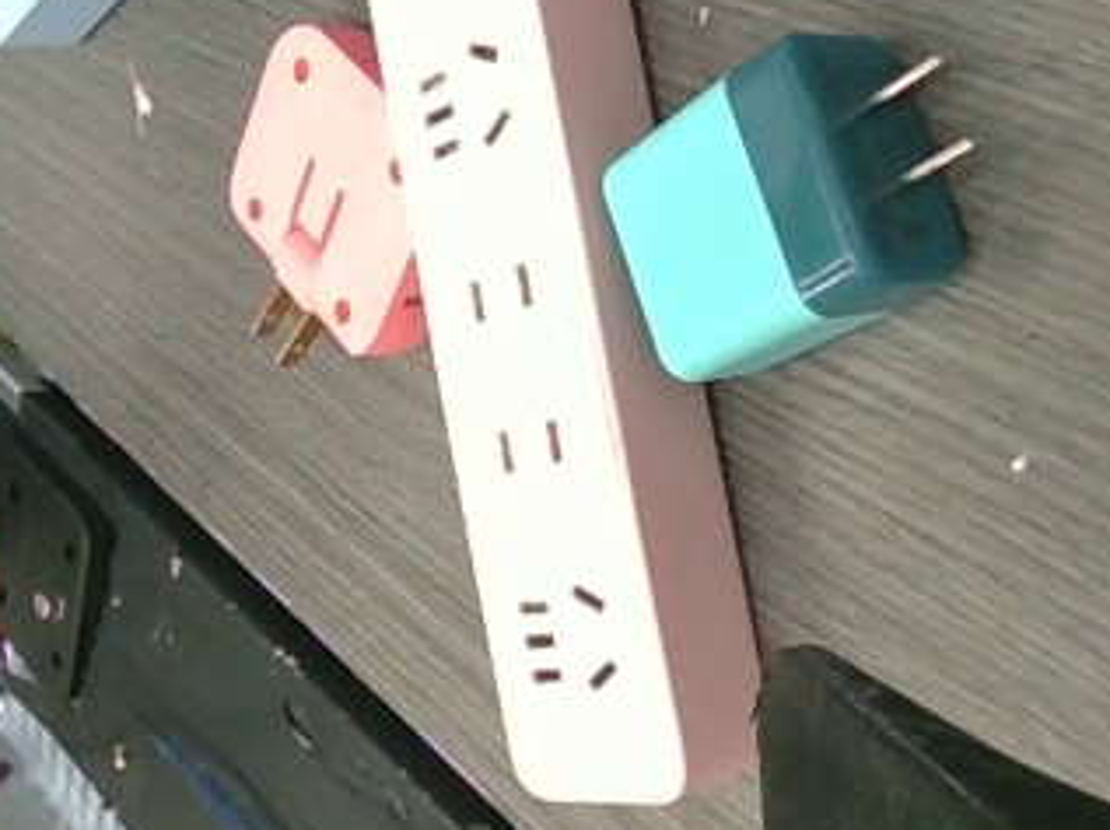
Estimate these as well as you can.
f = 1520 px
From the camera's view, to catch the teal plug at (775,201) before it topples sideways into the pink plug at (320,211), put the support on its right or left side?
left
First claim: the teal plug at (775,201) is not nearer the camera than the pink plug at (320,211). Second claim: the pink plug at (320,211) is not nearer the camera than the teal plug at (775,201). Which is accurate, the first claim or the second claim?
the second claim
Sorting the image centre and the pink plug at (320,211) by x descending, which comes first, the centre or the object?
the centre
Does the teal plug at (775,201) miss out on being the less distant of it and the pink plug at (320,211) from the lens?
no
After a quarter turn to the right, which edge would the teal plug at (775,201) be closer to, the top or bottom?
bottom
